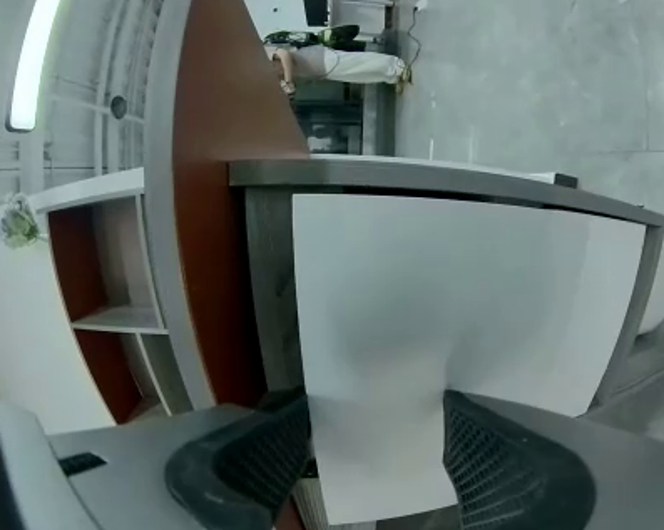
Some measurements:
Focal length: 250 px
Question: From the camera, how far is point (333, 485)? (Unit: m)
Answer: 0.106

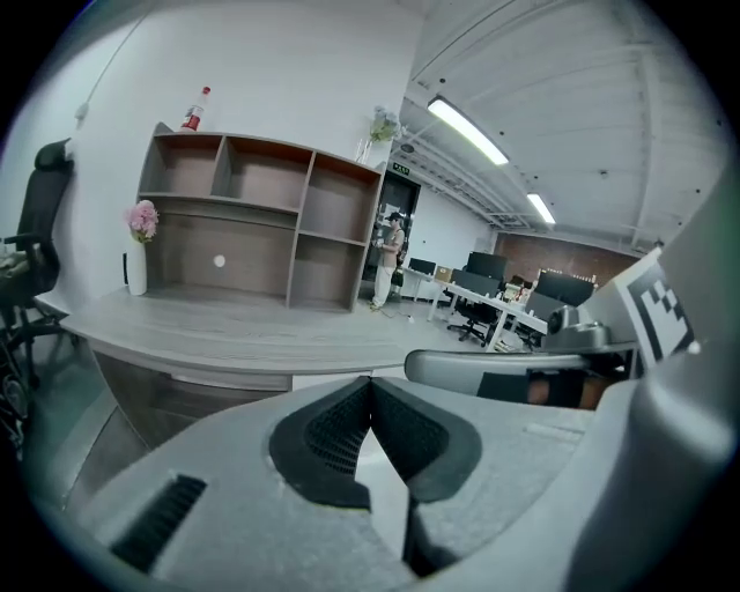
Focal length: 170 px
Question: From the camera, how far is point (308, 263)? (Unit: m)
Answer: 0.691

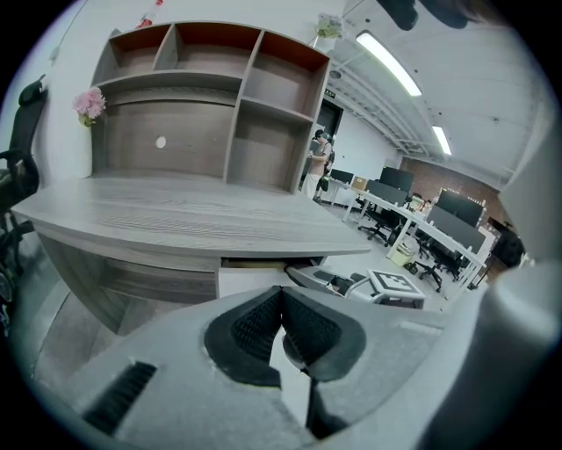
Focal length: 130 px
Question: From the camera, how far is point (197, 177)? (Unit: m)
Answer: 0.398

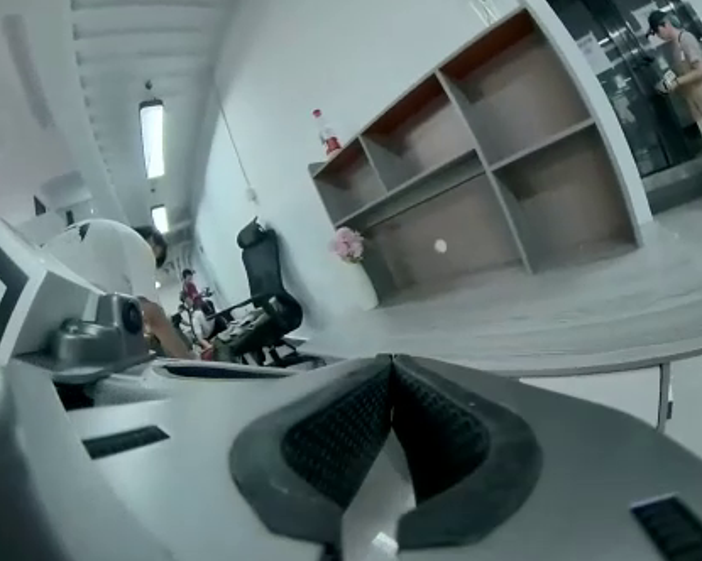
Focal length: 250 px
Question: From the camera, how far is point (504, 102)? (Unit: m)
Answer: 0.461

